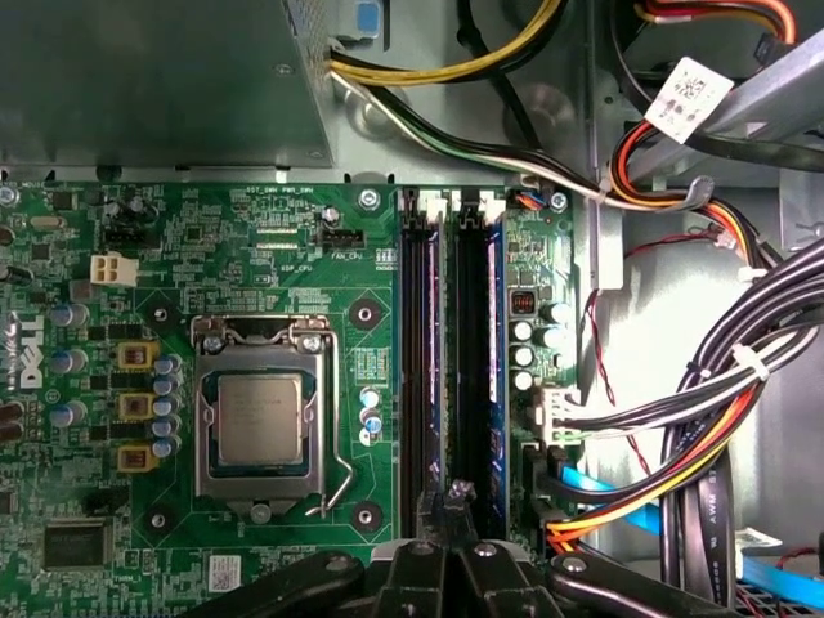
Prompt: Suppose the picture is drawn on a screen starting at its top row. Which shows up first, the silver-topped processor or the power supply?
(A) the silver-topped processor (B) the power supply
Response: (B) the power supply

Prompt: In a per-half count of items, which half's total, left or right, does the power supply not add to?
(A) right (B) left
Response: (A) right

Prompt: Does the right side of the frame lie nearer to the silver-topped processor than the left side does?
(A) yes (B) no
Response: (B) no

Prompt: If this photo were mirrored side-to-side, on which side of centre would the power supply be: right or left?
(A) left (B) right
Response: (B) right

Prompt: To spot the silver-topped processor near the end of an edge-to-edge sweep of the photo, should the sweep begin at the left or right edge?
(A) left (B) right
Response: (B) right

